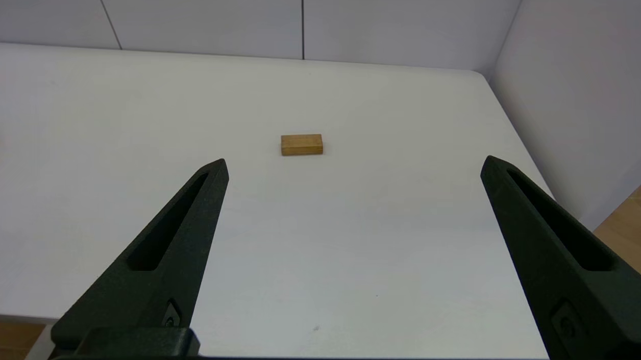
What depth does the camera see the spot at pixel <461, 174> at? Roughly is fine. 43 centimeters
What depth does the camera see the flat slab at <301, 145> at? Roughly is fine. 45 centimeters
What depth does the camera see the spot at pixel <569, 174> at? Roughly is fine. 43 centimeters
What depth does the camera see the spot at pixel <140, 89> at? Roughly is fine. 59 centimeters
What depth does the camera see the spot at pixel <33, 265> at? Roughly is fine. 33 centimeters
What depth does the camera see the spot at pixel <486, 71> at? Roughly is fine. 65 centimeters
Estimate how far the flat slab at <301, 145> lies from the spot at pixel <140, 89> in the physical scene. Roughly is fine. 34 centimeters
